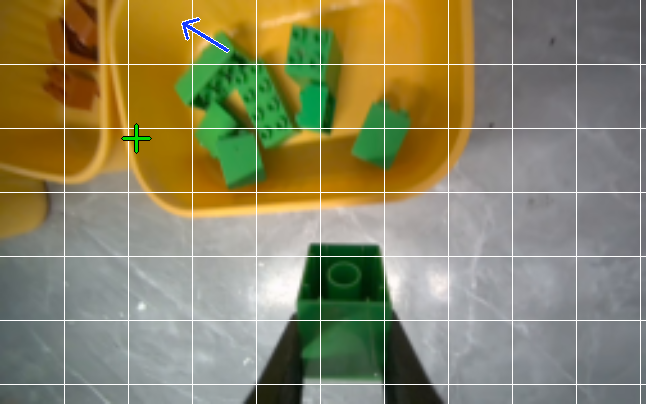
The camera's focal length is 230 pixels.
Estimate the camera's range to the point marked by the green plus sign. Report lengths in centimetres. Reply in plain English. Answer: Depth: 17.3 cm.
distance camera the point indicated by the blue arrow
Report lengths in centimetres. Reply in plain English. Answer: I'd say 18.9 cm.
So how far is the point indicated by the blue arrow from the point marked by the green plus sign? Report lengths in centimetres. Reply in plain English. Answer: About 9.9 cm apart.
